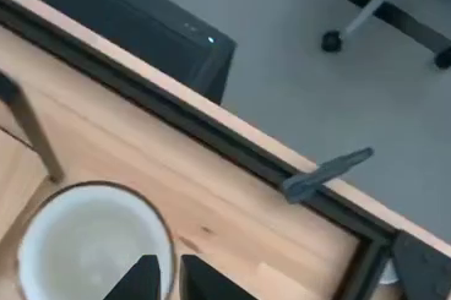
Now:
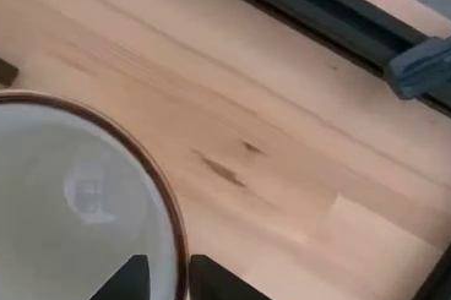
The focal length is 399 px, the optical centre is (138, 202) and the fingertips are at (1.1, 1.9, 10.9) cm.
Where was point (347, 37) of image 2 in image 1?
[258, 168]
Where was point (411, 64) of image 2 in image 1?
[292, 184]
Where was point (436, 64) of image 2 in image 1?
[306, 185]
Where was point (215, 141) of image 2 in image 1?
[185, 226]
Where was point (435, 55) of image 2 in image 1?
[305, 180]
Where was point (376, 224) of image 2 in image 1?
[285, 281]
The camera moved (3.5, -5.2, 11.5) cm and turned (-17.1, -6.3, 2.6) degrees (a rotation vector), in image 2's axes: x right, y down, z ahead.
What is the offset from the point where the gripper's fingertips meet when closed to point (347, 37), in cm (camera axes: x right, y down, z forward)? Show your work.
Same point in image 1: (258, 168)
Lens distortion: small, but the shift is too small to rely on once the turn is undone
Depth ≈ 19.4 cm
Right of the camera ≈ 10.3 cm
Down from the camera ≈ -8.1 cm
Offset = (right, down, depth) - fingertips = (10.3, -8.1, 19.4) - (1.1, 1.9, 10.9) = (9.2, -10.0, 8.5) cm
Would closing now pinch that exact spot? no
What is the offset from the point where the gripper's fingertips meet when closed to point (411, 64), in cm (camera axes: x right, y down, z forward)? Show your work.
Same point in image 1: (292, 184)
Lens distortion: small
Without the rotation = (292, 184) rotated by (17.1, 6.3, -2.6) degrees = (353, 46)
Disparity in x = 353 - 411 = -58 px
Pixels from centre = 353 - 138 = 215 px
Depth = (focal length × move right - pixels from centre × move ahead) / disparity = (399 × 3.5 - 215 × 11.5) / (-58) = (1396.5 - 2472.5) / (-58) = -1076 / (-58) = 18.6 cm
Right of the camera ≈ 12.9 cm
Down from the camera ≈ -6.6 cm
Offset = (right, down, depth) - fingertips = (12.9, -6.6, 18.6) - (1.1, 1.9, 10.9) = (11.8, -8.5, 7.7) cm
Would closing now pinch that exact spot? no
